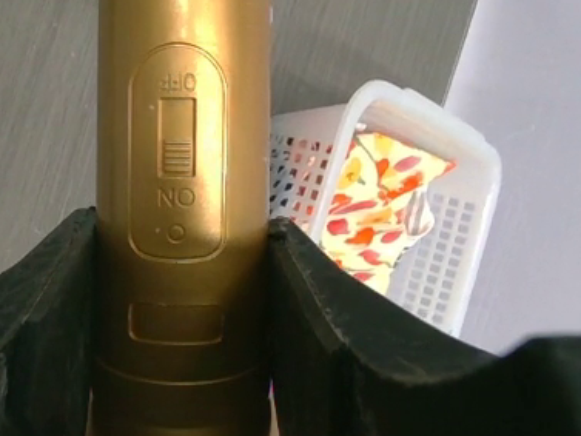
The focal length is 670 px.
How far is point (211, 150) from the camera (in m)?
0.12
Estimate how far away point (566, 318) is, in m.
0.62
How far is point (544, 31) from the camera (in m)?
0.70
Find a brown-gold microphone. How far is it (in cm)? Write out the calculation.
Position in the image: (177, 416)
Endpoints: (97, 136), (266, 137)
Size in the image = sqrt((266 - 97)^2 + (137 - 136)^2) = 169 px
Actual size ≈ 3.1 cm
Distance from the camera = focal length * actual size / size in the image = 670 * 3.1 / 169 = 12.3 cm
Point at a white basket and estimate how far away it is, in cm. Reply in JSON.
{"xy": [432, 278], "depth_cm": 60.4}
